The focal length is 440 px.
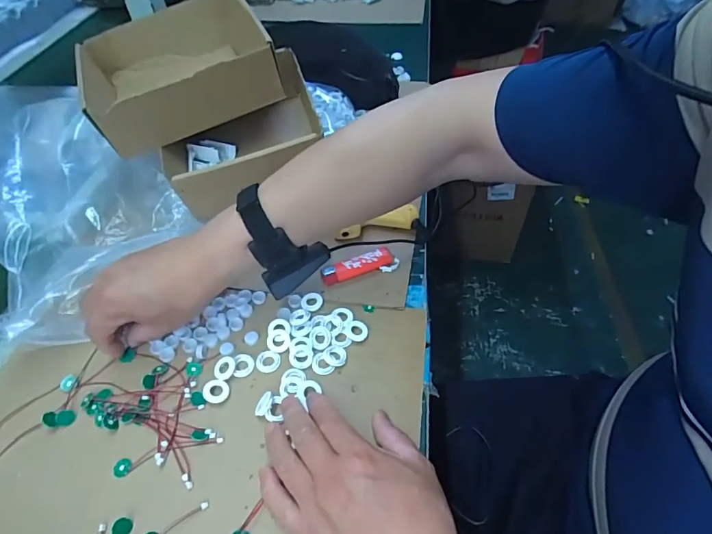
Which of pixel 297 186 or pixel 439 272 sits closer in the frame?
pixel 297 186

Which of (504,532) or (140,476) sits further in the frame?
(504,532)

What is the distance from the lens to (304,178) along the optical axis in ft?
1.220

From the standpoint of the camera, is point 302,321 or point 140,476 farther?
point 302,321

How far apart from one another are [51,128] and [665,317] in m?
1.511

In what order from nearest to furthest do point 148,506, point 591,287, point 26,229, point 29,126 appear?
point 148,506, point 26,229, point 29,126, point 591,287

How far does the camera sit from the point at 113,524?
0.331 m

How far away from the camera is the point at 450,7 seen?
124.1 centimetres

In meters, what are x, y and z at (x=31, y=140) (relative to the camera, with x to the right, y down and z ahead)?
(-0.421, -0.164, 0.564)

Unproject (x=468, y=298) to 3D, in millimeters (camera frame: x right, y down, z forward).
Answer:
(349, 97, 1350)

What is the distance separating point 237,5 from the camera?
57.9 centimetres

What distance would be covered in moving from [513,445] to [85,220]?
0.575m

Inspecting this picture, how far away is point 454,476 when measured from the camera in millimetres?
511

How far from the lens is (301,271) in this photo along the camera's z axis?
430 mm

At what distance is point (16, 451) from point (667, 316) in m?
1.518

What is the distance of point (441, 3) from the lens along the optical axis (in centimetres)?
122.0

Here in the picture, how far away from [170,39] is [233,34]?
85 millimetres

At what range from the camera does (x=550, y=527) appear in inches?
17.70

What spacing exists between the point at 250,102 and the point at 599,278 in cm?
125.1

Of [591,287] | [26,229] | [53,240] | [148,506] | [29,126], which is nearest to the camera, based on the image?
[148,506]

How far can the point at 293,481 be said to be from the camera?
0.325m

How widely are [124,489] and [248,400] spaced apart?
117mm

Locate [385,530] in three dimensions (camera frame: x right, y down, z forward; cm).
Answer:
(1.9, 17.4, 28.7)
